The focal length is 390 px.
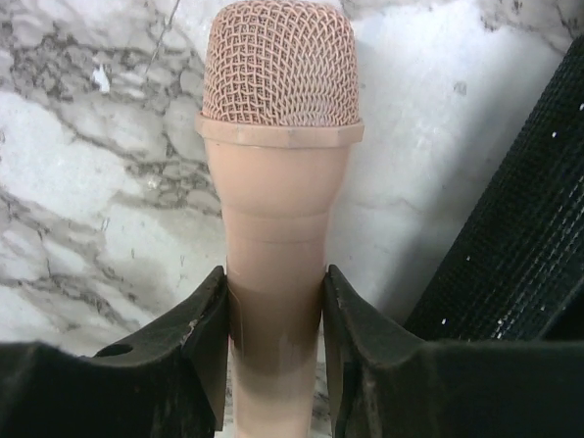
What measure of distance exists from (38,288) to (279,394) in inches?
4.79

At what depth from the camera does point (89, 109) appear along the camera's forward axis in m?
0.15

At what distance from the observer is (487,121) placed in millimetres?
135

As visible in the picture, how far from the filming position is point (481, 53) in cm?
12.9

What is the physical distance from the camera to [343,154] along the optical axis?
0.10 meters

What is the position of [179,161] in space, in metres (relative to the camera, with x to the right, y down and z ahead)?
(-0.043, -0.022, 0.150)

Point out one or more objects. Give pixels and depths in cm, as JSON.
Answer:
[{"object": "marble table", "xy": [71, 132], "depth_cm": 15.1}]

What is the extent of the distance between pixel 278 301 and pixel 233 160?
46 millimetres

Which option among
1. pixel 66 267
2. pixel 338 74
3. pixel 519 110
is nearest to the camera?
pixel 338 74

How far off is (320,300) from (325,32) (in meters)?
0.07

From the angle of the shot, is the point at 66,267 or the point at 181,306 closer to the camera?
the point at 181,306

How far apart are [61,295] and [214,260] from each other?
0.07 meters

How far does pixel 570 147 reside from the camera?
3.94 inches

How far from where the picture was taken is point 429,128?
13.8 centimetres

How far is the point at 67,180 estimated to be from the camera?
15.7 centimetres

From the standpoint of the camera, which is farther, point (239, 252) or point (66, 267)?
point (66, 267)

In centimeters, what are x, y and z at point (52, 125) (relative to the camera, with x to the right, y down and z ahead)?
(-9.3, -3.6, 15.0)

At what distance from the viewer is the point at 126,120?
147 mm
